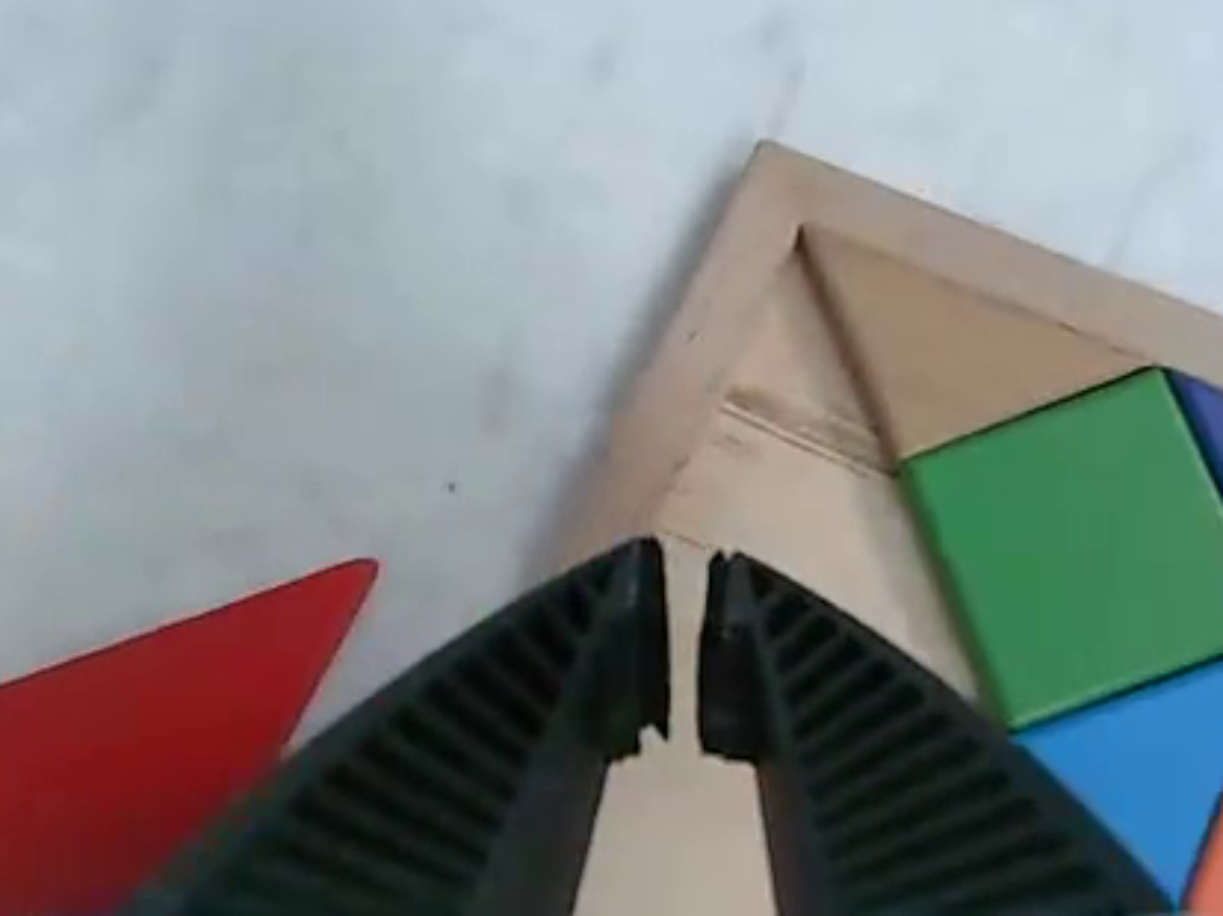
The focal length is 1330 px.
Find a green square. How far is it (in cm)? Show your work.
Position in the image: (1082, 536)
Edge pixels: (1031, 413), (1144, 683)
Span in pixels = sqrt((1144 - 1031)^2 + (683 - 413)^2) = 293 px
Actual span ≈ 3.4 cm
Distance = focal length * actual span / span in pixels = 1330 * 3.4 / 293 = 15.4 cm
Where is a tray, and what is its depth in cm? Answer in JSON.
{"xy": [745, 450], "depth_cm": 17.1}
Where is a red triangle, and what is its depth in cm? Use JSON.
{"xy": [90, 799], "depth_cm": 16.2}
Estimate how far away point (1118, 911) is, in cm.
8.1
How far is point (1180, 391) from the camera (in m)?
0.16
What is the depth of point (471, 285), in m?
0.18
